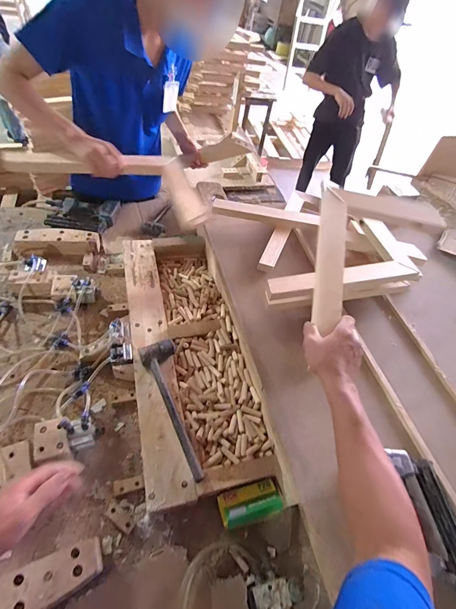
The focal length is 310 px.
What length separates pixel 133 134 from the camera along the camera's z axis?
102.9 cm

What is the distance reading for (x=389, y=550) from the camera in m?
0.345

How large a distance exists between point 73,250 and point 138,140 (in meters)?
0.433

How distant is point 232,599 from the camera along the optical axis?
58.2 centimetres

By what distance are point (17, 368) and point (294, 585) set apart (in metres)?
0.771

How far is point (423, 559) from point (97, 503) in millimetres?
579

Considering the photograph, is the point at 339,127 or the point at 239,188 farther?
the point at 339,127

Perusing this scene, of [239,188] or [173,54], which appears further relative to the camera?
[239,188]

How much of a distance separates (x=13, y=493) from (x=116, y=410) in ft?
1.134

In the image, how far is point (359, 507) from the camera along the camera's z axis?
0.397m

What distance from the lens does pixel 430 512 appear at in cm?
59.9

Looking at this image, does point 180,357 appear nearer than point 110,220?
Yes

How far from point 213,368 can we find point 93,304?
17.12 inches

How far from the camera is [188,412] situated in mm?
740

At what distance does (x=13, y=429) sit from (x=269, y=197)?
1.289 meters

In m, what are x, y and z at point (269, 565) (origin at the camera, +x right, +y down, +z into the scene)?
(0.079, 0.504, 0.616)

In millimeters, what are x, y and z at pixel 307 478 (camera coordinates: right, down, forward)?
(158, 349, 637)

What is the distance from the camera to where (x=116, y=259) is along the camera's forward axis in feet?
3.585

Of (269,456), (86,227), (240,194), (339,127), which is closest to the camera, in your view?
(269,456)

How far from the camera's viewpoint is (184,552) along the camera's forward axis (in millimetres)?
614

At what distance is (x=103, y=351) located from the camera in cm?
79.4

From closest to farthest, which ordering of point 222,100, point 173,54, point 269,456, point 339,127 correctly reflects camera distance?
point 269,456, point 173,54, point 222,100, point 339,127

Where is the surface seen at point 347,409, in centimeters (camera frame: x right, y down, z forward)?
(17.7, 15.5, 47.1)
